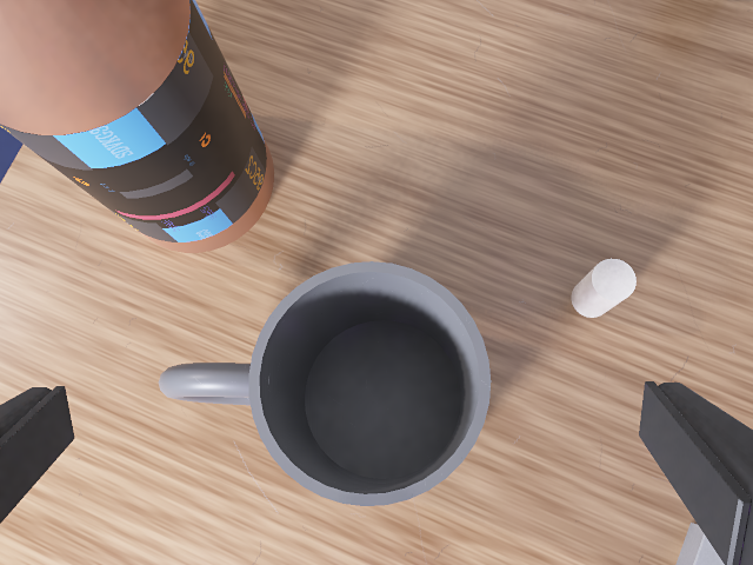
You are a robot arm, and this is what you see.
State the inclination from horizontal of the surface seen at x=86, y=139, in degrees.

Approx. 90 degrees.

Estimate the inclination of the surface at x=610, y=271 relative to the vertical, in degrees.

Approx. 90 degrees.

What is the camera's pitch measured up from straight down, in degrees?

Approx. 14 degrees.

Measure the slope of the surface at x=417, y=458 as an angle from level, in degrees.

Approx. 0 degrees.

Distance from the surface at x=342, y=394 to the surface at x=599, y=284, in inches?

Approx. 4.0 inches.

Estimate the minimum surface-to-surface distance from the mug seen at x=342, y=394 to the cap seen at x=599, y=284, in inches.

Approx. 2.0 inches.

